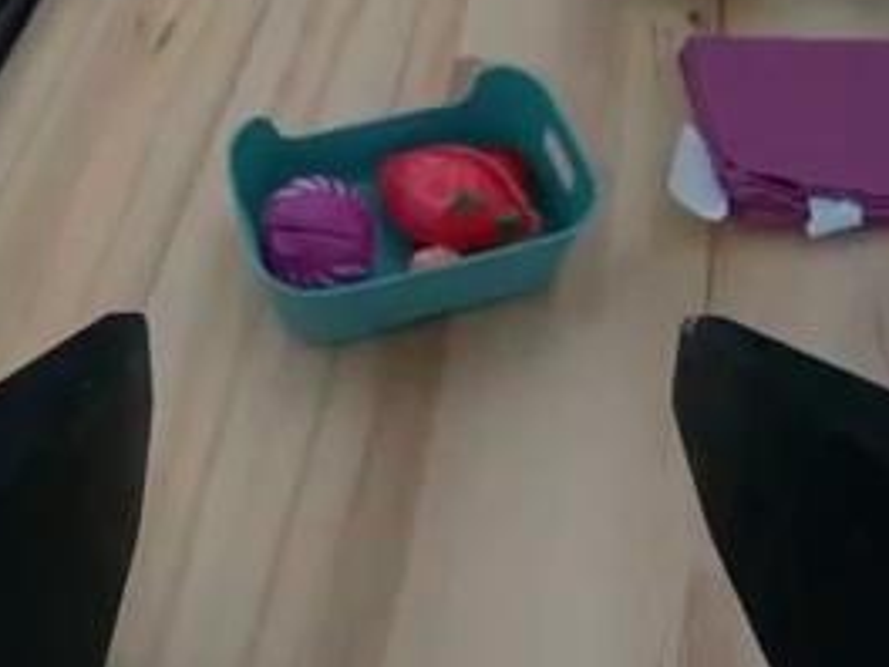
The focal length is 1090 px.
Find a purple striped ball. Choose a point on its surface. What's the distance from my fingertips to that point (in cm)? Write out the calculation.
Where the fingertips would meet: pixel (414, 376), depth ≈ 11.0 cm
Purple striped ball: pixel (314, 227), depth ≈ 48.2 cm
Forward = object depth − fingertip depth = 48.2 − 11.0 = 37.2 cm
Right of the fingertips ≈ -1.0 cm
Down from the fingertips ≈ 0.0 cm
Straight-line distance = √(forward² + right² + down²) = √(37.2² + (-1.0)² + 0.0²) = 37.2 cm
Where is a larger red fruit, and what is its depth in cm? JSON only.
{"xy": [459, 193], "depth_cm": 48.9}
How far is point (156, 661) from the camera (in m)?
0.414
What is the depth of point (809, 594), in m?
0.083
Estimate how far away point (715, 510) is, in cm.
9.7
